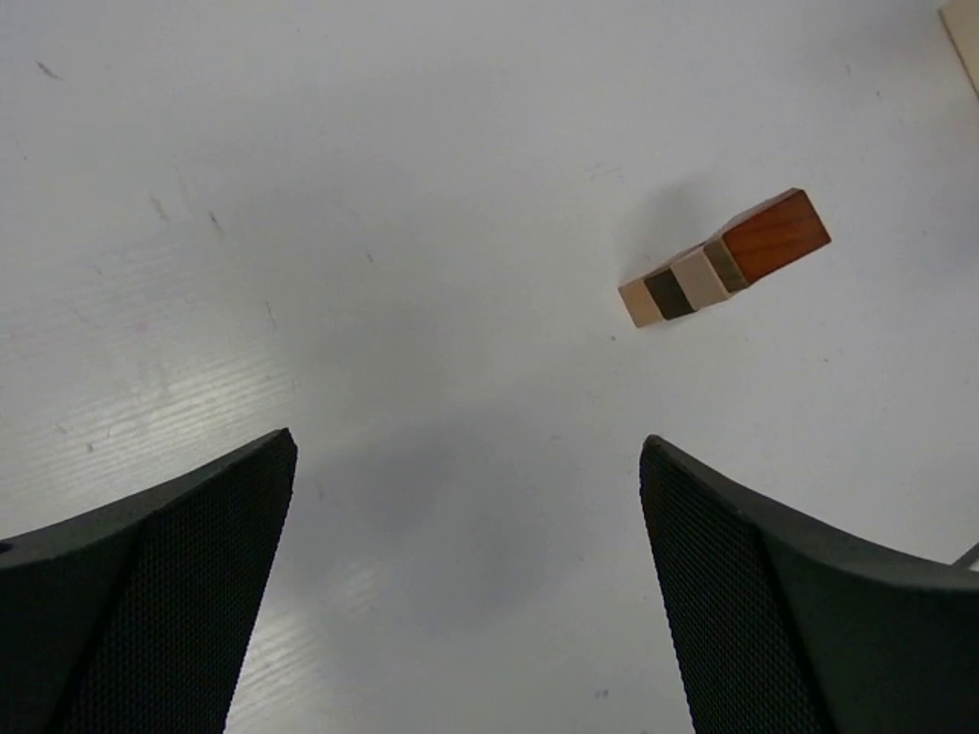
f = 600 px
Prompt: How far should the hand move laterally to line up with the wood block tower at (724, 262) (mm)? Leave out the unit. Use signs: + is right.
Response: 126

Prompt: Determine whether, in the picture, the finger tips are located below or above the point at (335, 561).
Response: above

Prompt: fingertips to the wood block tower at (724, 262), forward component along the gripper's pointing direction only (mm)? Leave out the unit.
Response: 160

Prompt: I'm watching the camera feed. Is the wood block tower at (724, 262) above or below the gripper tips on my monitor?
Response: above

